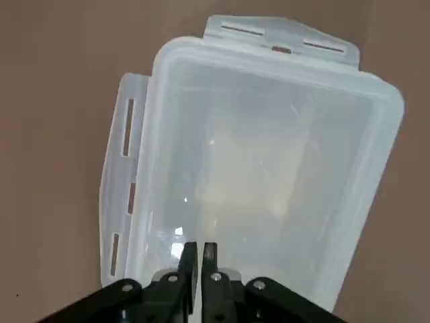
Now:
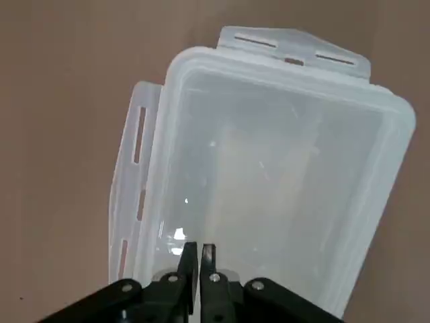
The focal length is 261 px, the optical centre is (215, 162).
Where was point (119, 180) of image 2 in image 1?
[108, 173]
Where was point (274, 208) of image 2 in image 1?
[266, 199]
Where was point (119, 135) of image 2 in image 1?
[108, 128]
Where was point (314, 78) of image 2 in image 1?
[304, 67]
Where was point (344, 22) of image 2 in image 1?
[334, 10]
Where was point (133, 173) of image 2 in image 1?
[123, 166]
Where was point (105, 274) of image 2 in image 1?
[97, 269]
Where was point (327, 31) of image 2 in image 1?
[317, 19]
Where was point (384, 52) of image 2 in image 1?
[374, 41]
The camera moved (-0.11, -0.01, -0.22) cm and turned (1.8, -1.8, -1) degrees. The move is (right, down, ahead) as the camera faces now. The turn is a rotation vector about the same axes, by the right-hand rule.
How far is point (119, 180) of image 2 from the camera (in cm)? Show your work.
In image 1: (108, 173)
Lens distortion: small
With the camera's turn undone = (108, 173) rotated by (-1.8, 1.8, 1) degrees = (117, 179)
Parallax in x = 117 - 119 = -2 px, too small to triangulate
Depth by eye ≈ 29.6 cm
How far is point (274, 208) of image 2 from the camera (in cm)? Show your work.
In image 1: (266, 199)
Lens distortion: small
With the camera's turn undone = (266, 199) rotated by (-1.8, 1.8, 1) degrees = (274, 209)
Parallax in y = 209 - 208 = 1 px, too small to triangulate
Depth by eye ≈ 29.7 cm
